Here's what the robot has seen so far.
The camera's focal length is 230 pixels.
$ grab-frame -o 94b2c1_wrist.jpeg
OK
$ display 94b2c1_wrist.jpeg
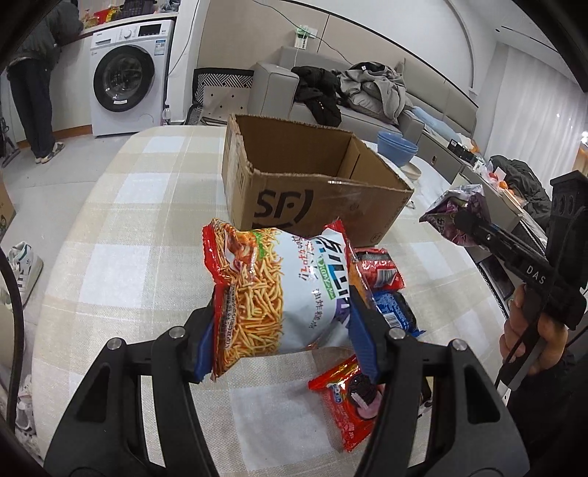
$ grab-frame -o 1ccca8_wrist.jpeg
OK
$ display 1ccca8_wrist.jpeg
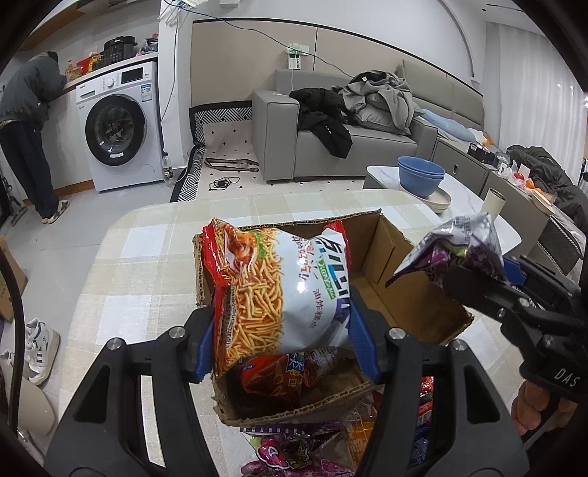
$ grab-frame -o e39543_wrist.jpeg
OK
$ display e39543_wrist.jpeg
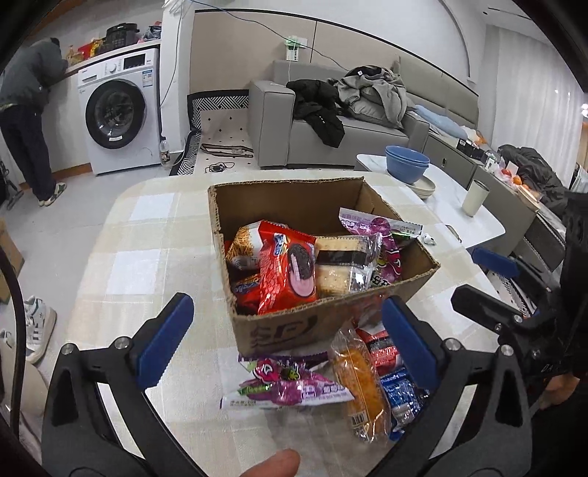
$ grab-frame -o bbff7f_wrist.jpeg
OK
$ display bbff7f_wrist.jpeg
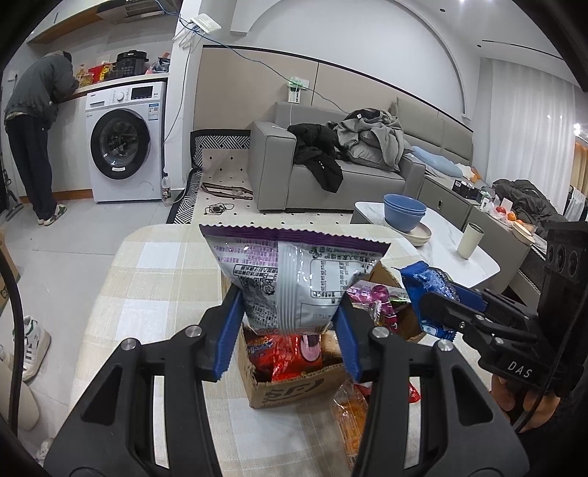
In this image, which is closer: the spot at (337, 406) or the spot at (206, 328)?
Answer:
the spot at (206, 328)
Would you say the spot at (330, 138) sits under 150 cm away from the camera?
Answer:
no
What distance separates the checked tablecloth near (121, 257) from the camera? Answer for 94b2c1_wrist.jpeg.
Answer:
21.7 cm
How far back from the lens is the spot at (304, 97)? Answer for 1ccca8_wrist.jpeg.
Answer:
156.0 cm
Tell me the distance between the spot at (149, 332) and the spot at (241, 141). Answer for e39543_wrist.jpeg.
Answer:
228.7 cm
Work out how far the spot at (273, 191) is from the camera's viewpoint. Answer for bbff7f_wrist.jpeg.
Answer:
175.7 cm
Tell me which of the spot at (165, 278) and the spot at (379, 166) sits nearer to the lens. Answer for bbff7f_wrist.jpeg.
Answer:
the spot at (165, 278)
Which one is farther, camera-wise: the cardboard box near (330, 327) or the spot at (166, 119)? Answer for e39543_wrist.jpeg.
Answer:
the spot at (166, 119)
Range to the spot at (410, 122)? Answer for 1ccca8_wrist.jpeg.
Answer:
187.4 cm
